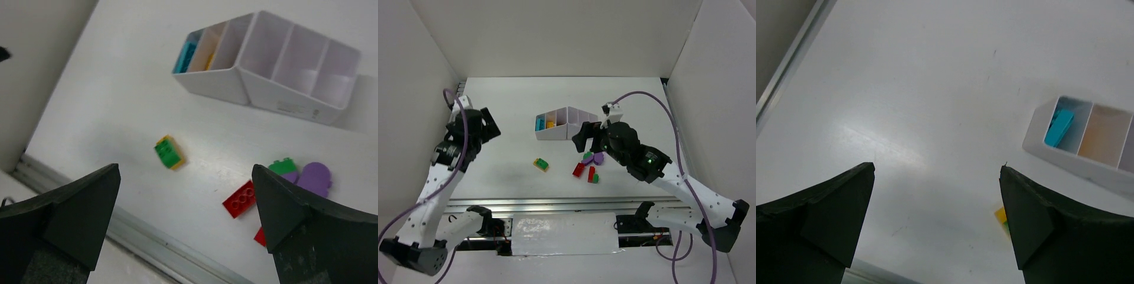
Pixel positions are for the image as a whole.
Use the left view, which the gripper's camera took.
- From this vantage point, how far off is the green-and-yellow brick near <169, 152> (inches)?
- 16.9 inches
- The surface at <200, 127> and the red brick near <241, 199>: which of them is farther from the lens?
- the surface at <200, 127>
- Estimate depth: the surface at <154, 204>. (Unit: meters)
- 0.453 meters
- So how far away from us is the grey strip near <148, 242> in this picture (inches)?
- 17.5 inches
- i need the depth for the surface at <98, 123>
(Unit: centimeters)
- 56.6 centimeters
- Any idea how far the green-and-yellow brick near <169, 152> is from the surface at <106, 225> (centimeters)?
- 30.1 centimeters
